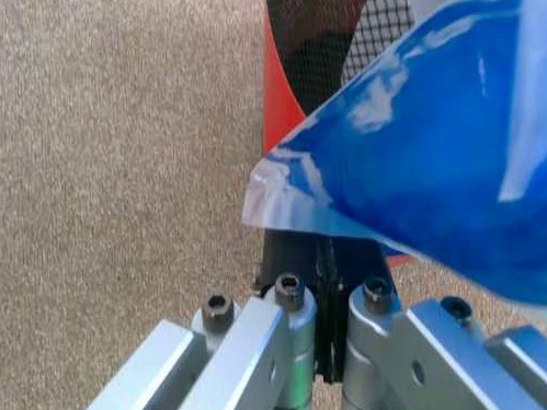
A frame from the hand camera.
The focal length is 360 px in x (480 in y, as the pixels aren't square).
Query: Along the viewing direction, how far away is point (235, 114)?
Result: 339 millimetres
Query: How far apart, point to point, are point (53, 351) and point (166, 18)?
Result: 245 millimetres
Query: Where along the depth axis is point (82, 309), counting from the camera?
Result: 288 millimetres
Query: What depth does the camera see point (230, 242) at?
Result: 313 millimetres
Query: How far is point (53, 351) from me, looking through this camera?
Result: 280 millimetres
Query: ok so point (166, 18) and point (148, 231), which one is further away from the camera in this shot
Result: point (166, 18)
